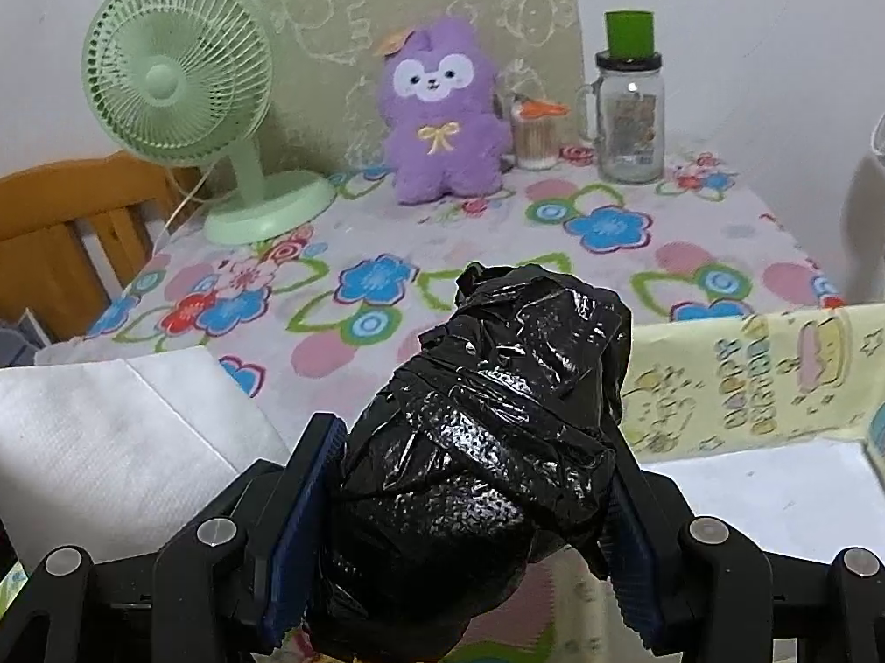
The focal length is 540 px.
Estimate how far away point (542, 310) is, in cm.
10.8
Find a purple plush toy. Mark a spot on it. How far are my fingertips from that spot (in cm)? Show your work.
Where the fingertips would meet: pixel (465, 439), depth ≈ 12.9 cm
Purple plush toy: pixel (448, 139), depth ≈ 56.4 cm
Ahead = object depth − fingertip depth = 56.4 − 12.9 = 43.5 cm
Right of the fingertips ≈ -1.5 cm
Down from the fingertips ≈ -19.9 cm
Total distance = √(ahead² + right² + down²) = √(43.5² + (-1.5)² + (-19.9)²) = 47.9 cm
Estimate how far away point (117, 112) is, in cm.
45.7
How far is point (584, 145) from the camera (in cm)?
68.1
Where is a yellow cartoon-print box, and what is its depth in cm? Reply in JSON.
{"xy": [876, 376], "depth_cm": 21.8}
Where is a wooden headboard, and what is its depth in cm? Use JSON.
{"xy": [10, 238], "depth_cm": 76.5}
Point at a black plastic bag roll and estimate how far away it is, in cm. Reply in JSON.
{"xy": [477, 463], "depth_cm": 8.9}
